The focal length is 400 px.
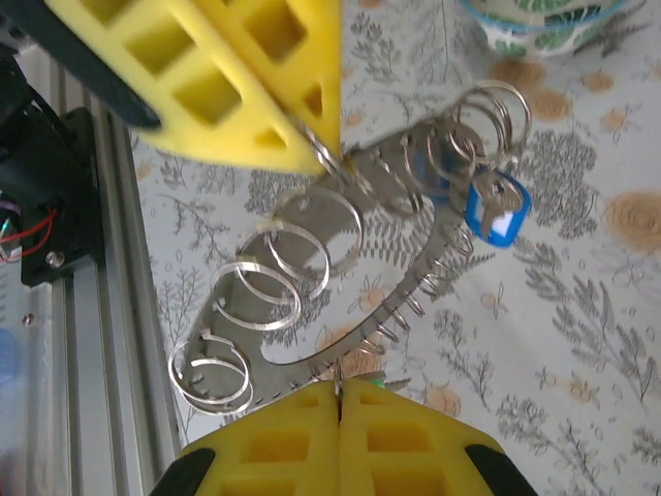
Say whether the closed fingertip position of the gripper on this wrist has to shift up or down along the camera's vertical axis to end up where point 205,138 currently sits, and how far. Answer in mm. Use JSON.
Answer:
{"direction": "up", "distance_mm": 57}

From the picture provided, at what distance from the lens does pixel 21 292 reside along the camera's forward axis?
1.083 ft

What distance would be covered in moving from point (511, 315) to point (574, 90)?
0.181m

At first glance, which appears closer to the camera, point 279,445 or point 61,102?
point 279,445

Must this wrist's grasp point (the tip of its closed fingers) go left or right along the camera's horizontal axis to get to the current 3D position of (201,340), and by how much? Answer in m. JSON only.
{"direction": "left", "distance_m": 0.038}

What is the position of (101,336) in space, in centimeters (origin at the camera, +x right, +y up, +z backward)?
(-17.0, -6.5, -29.3)

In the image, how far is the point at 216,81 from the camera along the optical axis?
0.080m

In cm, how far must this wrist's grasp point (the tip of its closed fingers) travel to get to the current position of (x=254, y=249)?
4.1

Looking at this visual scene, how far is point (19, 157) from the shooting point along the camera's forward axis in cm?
30.5

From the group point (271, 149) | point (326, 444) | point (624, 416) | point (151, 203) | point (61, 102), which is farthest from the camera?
point (61, 102)

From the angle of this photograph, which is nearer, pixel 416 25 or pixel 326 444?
pixel 326 444

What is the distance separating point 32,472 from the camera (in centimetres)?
25.7

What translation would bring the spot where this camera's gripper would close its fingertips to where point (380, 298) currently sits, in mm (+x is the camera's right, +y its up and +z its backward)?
(28, 4, -161)

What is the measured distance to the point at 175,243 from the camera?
1.034ft

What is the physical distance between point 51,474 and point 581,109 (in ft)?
1.414

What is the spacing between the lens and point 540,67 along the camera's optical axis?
0.308 metres

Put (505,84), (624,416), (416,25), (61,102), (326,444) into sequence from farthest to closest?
(61,102)
(416,25)
(505,84)
(624,416)
(326,444)

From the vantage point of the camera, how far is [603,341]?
0.213 metres

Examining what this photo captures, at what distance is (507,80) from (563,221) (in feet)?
0.427

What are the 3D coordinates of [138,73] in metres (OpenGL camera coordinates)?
(-0.036, 0.032, -0.074)

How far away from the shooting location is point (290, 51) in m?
0.083

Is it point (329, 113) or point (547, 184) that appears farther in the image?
point (547, 184)

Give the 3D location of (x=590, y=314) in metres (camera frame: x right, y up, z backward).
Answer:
(0.142, -0.037, -0.220)

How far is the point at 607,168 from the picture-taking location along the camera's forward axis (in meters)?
0.257

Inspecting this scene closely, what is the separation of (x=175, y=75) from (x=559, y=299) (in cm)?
22.9

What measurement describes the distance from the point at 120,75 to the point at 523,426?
0.225 metres

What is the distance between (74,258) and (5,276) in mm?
81
